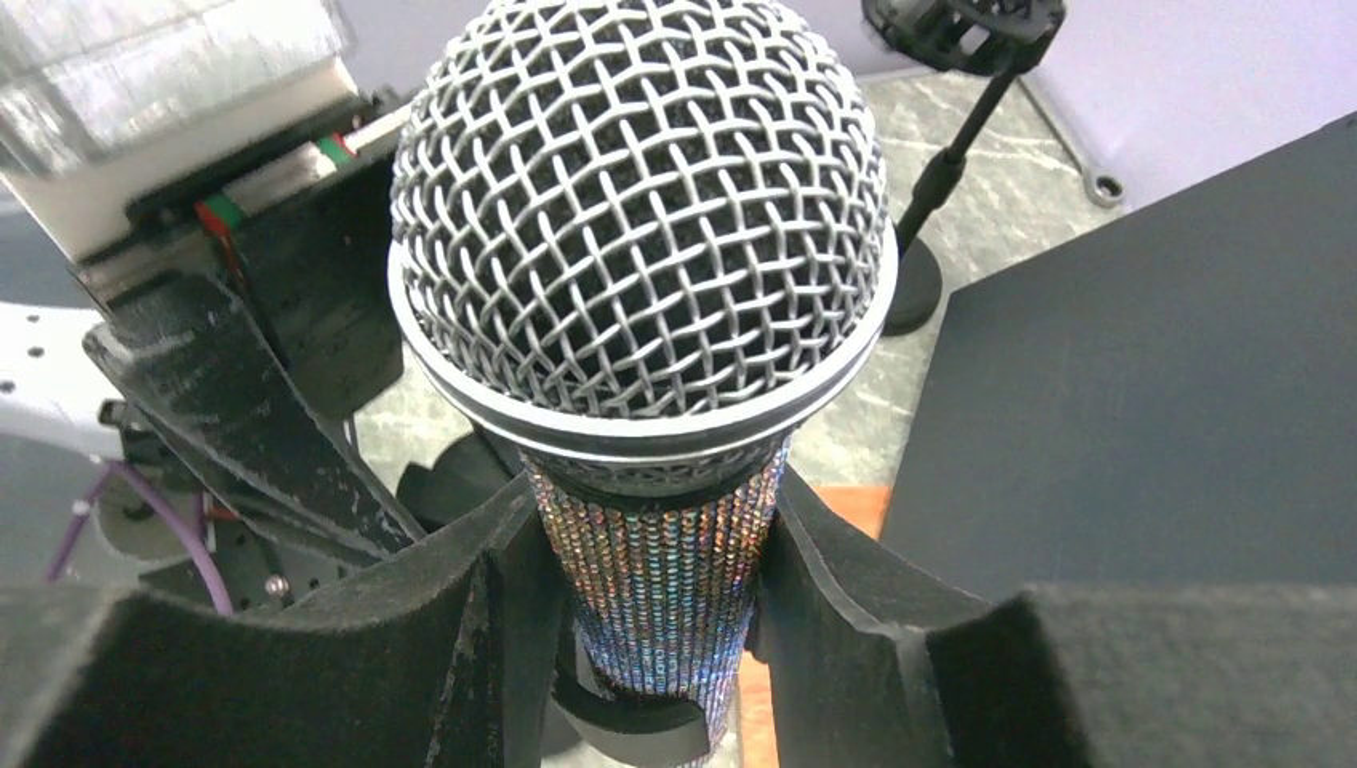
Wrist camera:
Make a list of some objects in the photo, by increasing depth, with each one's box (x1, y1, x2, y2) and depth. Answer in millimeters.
1. black panel: [234, 136, 403, 421]; 140 mm
2. black panel: [882, 118, 1357, 598]; 343 mm

